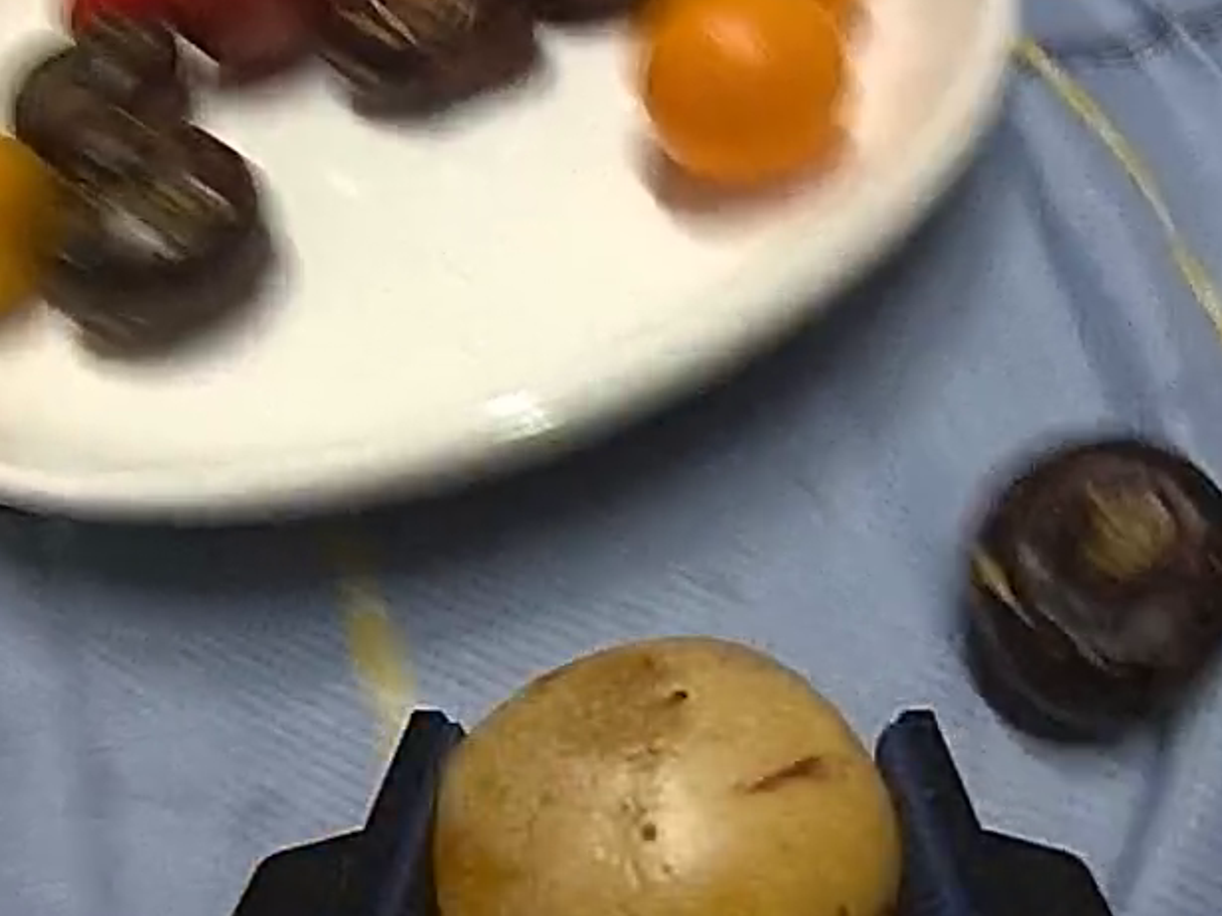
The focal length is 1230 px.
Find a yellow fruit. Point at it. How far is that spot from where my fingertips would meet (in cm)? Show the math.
Where the fingertips would meet: pixel (665, 764), depth ≈ 13.1 cm
Yellow fruit: pixel (666, 857), depth ≈ 9.2 cm
Ahead = object depth - fingertip depth = 9.2 - 13.1 = -3.9 cm
Right of the fingertips ≈ 0.0 cm
Down from the fingertips ≈ -0.3 cm
Total distance = √(ahead² + right² + down²) = √((-3.9)² + 0.0² + (-0.3)²) = 3.9 cm
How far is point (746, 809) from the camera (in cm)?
9.4
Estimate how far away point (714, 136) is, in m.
0.194
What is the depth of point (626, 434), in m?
0.194
